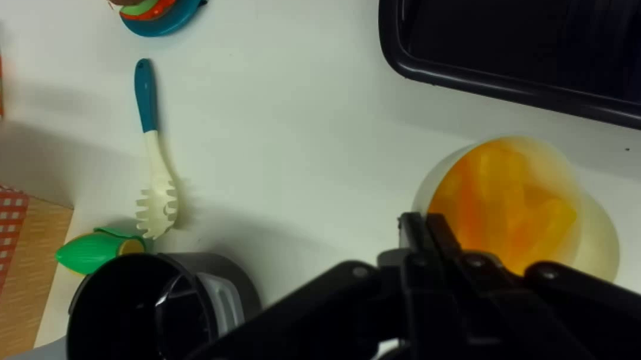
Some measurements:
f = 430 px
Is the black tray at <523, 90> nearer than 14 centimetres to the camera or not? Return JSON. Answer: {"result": false}
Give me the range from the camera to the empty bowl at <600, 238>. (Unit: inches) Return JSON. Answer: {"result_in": 9.3}
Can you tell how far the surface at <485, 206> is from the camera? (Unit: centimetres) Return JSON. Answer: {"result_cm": 19.5}
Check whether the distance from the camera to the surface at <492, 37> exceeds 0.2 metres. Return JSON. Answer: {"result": true}
